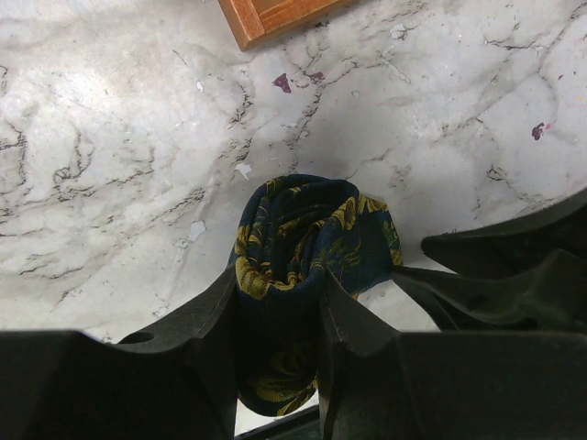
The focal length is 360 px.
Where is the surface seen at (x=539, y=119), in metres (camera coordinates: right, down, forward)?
(0.141, -0.061, 0.206)

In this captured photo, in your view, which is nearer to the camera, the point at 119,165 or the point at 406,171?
the point at 119,165

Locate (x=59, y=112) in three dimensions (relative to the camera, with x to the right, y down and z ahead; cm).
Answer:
(-10.6, -5.0, 15.9)

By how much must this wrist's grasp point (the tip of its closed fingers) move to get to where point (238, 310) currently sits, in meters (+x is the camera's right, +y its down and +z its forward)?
(-0.011, 0.007, -0.040)

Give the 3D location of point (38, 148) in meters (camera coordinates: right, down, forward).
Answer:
(-0.118, -0.035, 0.163)

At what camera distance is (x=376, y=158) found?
196 mm

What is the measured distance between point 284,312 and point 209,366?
0.127 feet

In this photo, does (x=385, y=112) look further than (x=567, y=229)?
Yes

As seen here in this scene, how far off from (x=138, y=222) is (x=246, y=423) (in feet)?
0.528

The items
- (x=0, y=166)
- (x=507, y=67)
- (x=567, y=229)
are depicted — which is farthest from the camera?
(x=507, y=67)

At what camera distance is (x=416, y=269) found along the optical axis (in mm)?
192

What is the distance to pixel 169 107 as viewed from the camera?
0.548 feet

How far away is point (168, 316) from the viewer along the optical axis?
89 millimetres

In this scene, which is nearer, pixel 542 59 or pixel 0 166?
pixel 0 166

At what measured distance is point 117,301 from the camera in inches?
7.75

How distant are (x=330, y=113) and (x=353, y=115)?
0.012 metres

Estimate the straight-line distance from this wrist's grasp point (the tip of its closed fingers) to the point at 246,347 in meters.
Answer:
0.041

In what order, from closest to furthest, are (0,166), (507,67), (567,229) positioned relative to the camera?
(567,229)
(0,166)
(507,67)

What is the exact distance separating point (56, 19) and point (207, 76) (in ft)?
0.207

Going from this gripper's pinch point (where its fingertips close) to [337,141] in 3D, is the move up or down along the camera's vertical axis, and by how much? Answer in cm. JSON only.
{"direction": "up", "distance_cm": 6.2}

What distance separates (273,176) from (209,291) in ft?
0.307

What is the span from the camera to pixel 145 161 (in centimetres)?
17.4

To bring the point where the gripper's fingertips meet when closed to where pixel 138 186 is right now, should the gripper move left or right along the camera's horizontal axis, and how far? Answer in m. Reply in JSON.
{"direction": "left", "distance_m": 0.072}

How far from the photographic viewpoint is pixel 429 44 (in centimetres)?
17.9

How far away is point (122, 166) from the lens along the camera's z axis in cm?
17.2

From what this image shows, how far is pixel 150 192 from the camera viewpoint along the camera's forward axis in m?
0.179
